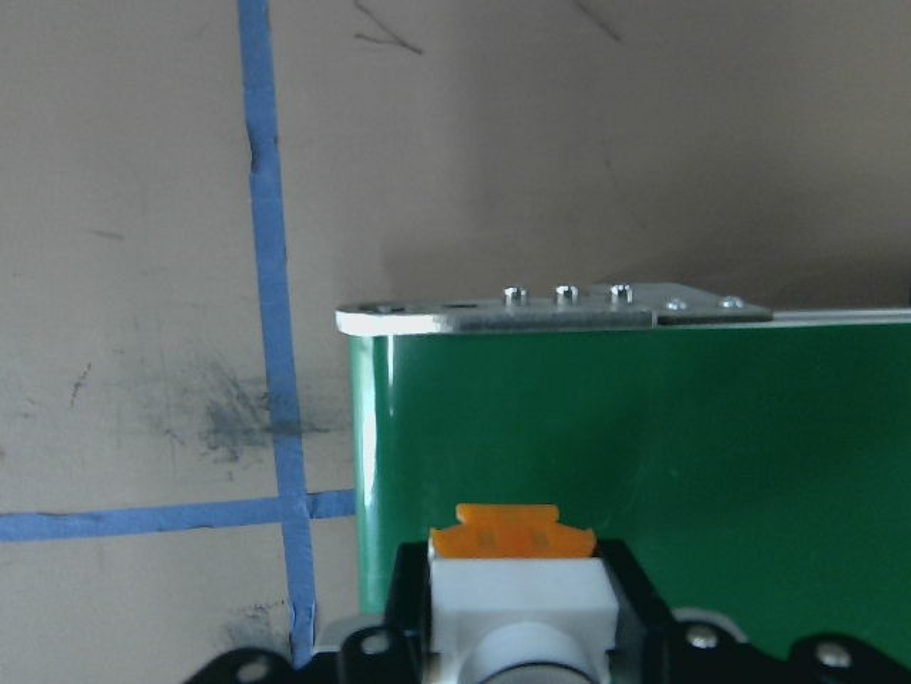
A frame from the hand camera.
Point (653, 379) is 69 mm above the tabletop.
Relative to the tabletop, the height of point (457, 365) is 71 mm.
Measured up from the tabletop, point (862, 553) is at 68 mm.
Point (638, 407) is 69 mm above the tabletop.
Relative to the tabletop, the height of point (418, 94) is 0 mm.
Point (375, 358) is 72 mm above the tabletop.
